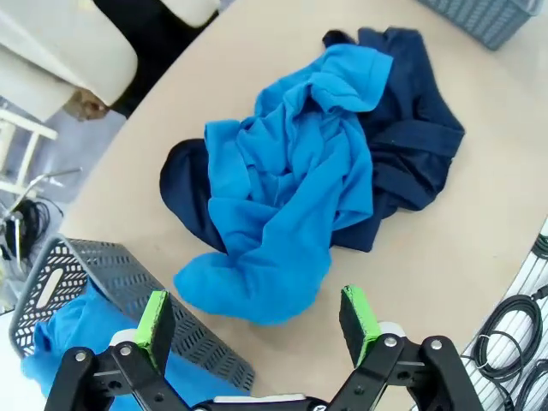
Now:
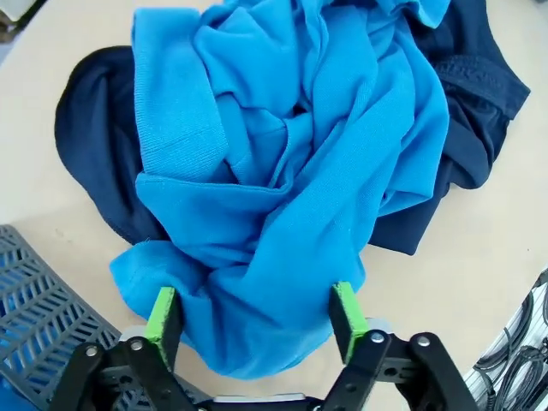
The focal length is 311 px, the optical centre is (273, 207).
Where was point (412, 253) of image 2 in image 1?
[367, 251]
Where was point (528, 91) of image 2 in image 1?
[462, 133]
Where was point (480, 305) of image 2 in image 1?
[451, 301]
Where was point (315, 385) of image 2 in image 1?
[320, 356]
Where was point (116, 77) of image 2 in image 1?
[195, 157]
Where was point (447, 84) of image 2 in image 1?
[383, 144]
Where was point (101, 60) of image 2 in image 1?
[186, 146]
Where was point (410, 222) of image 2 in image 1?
[364, 230]
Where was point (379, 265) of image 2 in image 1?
[359, 266]
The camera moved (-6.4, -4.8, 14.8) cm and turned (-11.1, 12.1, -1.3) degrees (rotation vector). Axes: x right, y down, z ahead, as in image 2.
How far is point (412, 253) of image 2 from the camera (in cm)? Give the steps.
In image 1: (367, 251)
Lens distortion: too large to triangulate
Depth: about 20.1 cm
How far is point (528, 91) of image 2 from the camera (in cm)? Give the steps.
In image 1: (462, 133)
Lens distortion: too large to triangulate
Depth: about 19.0 cm
